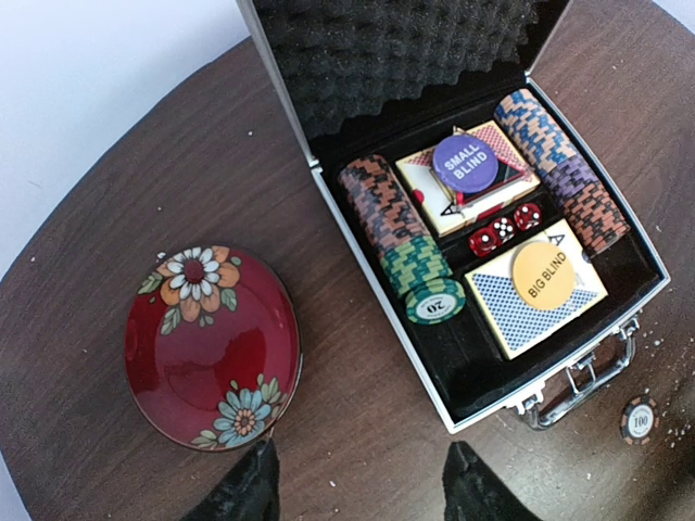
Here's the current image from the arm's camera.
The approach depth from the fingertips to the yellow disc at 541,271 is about 0.14 m.
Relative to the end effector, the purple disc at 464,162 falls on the right.
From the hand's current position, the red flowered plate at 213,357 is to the left.
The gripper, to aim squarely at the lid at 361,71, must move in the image up.
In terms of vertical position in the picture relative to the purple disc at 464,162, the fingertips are further down.
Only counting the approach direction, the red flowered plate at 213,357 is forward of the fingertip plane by 0.14 m.
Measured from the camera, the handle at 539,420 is 0.21 m away.
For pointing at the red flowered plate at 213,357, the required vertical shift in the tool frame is down.
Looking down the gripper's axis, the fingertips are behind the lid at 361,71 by 0.16 m.
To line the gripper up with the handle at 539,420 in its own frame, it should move 0.12 m right and 0.10 m down.
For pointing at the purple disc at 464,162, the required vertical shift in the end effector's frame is up.
